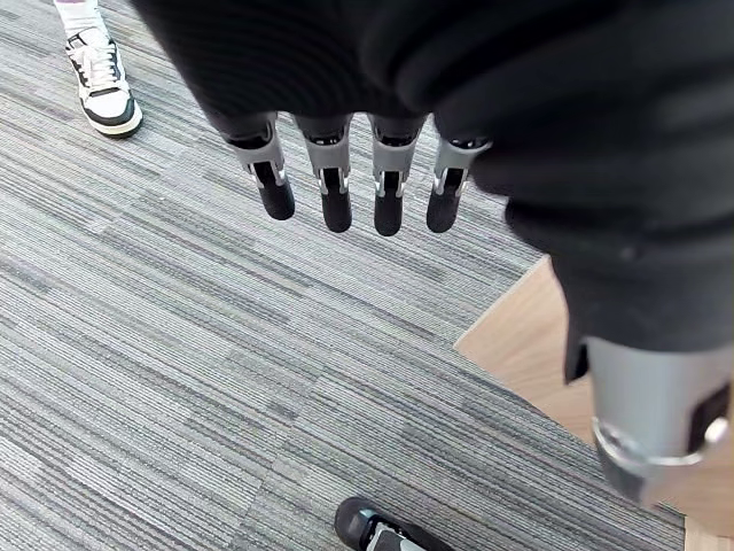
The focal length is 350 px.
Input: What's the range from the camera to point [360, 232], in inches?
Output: 27.2 in
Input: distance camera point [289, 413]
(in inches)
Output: 20.7 in
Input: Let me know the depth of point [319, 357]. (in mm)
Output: 569 mm
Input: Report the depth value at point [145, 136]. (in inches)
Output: 29.0 in
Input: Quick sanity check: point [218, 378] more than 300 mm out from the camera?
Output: Yep
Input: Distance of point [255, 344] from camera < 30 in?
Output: Yep
